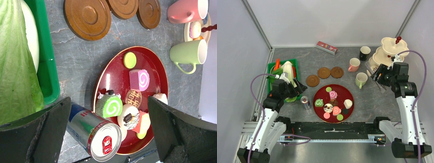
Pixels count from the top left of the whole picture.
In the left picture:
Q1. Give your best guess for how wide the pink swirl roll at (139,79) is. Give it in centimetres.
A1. 5.7 centimetres

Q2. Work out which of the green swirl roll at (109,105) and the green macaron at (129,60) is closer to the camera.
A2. the green swirl roll

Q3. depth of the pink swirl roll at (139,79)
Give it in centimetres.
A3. 35.0 centimetres

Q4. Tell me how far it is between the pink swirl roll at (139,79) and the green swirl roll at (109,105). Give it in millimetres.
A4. 113 millimetres

